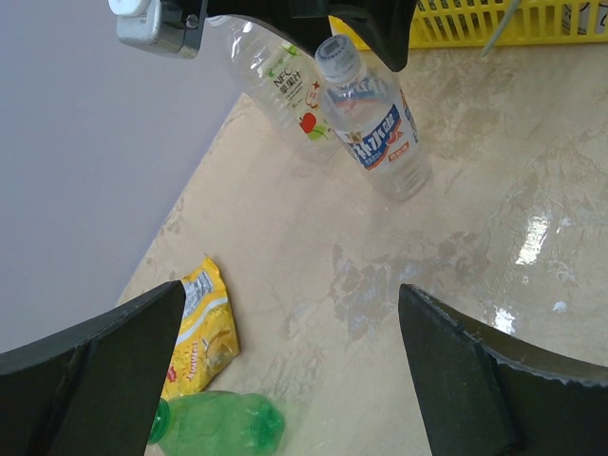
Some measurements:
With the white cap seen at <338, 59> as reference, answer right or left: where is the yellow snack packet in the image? left
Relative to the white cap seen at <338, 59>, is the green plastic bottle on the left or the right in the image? left
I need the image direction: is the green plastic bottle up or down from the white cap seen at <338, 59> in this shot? down
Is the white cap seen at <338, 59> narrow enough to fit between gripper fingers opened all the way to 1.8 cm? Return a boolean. false
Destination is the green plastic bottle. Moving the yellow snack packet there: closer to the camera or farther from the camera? closer
